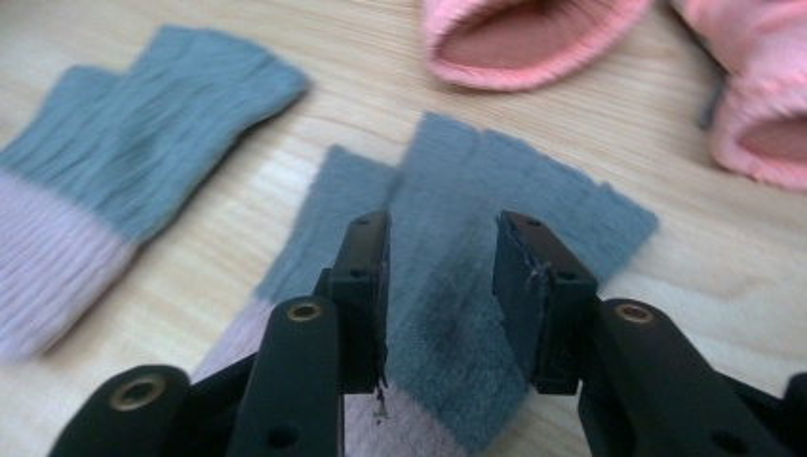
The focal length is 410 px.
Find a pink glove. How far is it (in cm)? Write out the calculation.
Position in the image: (505, 44)
Edges: (425, 45), (608, 45)
Size in pixels = 608 - 425 = 183 px
True size: about 7.6 cm
Depth = focal length * true size / size in pixels = 410 * 7.6 / 183 = 17.0 cm
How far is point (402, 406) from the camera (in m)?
0.127
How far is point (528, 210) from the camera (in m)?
0.147
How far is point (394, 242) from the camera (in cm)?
15.0
